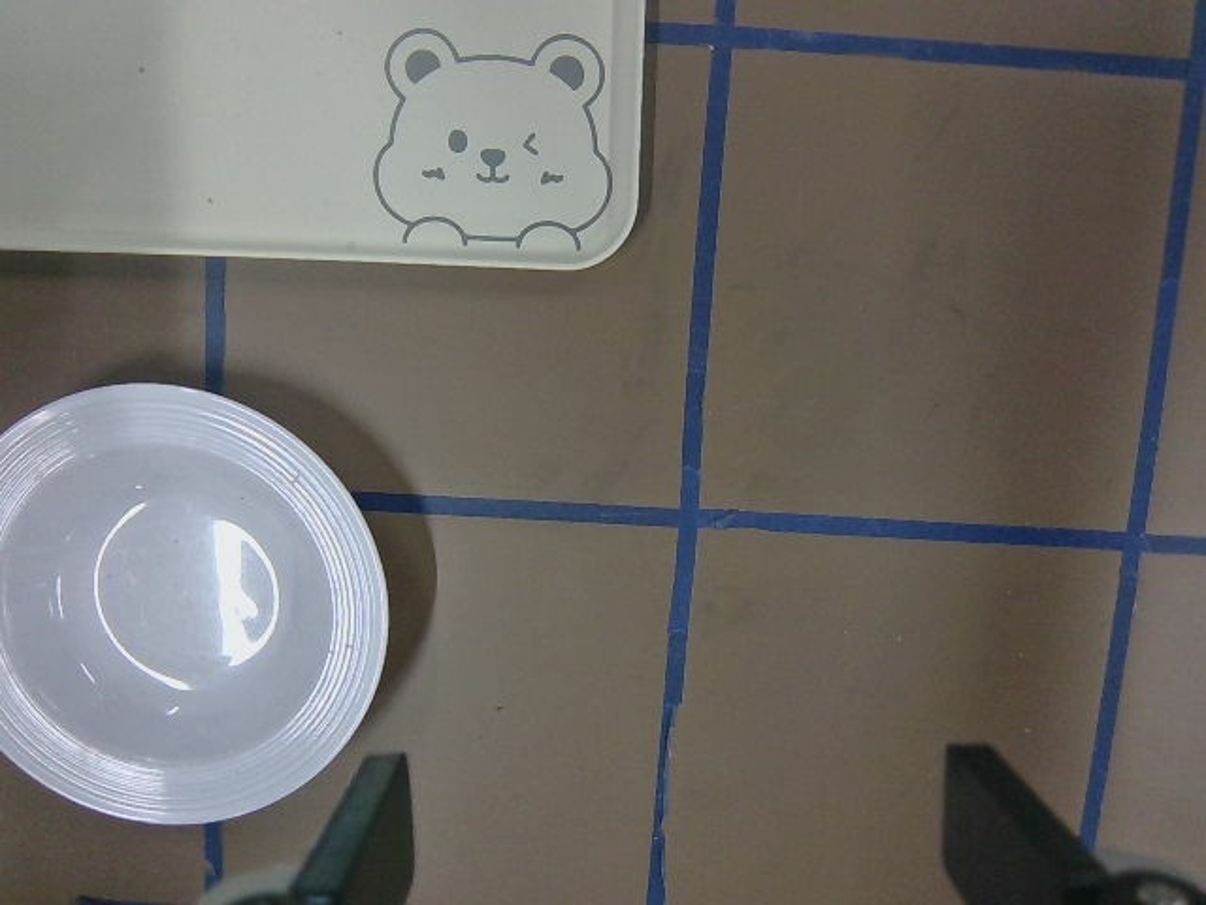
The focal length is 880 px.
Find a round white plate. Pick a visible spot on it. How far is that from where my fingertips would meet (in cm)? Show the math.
Where the fingertips would meet: at (671, 768), depth ≈ 16.0 cm
Round white plate: at (195, 613), depth ≈ 45.8 cm
Ahead = object depth - fingertip depth = 45.8 - 16.0 = 29.8 cm
Right of the fingertips ≈ -22.7 cm
Down from the fingertips ≈ 2.7 cm
Straight-line distance = √(ahead² + right² + down²) = √(29.8² + (-22.7)² + 2.7²) = 37.6 cm
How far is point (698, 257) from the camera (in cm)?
44.0
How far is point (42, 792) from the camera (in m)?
0.478
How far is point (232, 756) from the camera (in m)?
0.455
